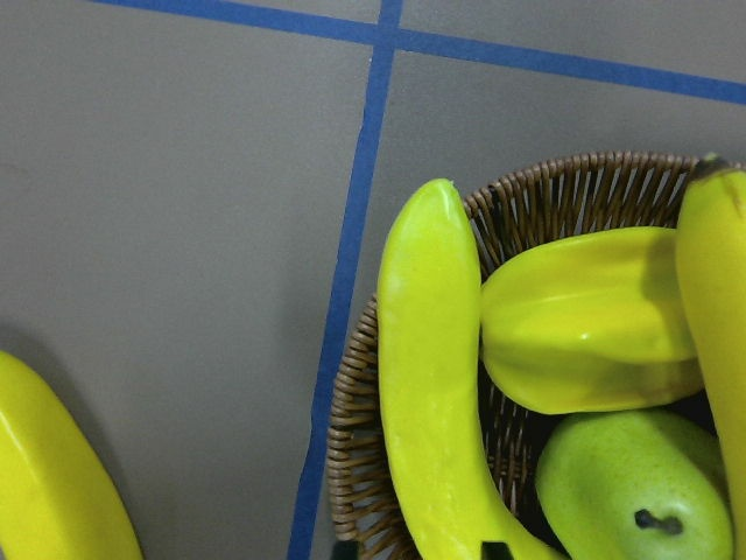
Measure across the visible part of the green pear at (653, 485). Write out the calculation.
Real size ≈ 5.9 cm
Opposite edges: (535, 485), (726, 485)
Size in pixels = 726 − 535 = 191 px
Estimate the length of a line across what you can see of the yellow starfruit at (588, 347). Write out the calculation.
Real size ≈ 6.0 cm
Opposite edges: (569, 238), (600, 411)
Size in pixels = √((600 − 569)² + (411 − 238)²) = 176 px
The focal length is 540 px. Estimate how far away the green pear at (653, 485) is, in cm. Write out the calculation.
Depth = focal length × real size ÷ size in pixels = 540 × 5.9 ÷ 191 = 16.7 cm
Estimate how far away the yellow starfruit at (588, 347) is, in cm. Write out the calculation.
Depth = focal length × real size ÷ size in pixels = 540 × 6.0 ÷ 176 = 18.4 cm
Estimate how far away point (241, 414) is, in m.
0.248
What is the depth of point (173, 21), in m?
0.258
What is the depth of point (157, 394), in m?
0.249
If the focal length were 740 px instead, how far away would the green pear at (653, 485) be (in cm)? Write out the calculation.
Depth = focal length × real size ÷ size in pixels = 740 × 5.9 ÷ 191 = 22.9 cm
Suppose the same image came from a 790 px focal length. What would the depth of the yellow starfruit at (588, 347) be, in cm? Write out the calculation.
Depth = focal length × real size ÷ size in pixels = 790 × 6.0 ÷ 176 = 26.9 cm
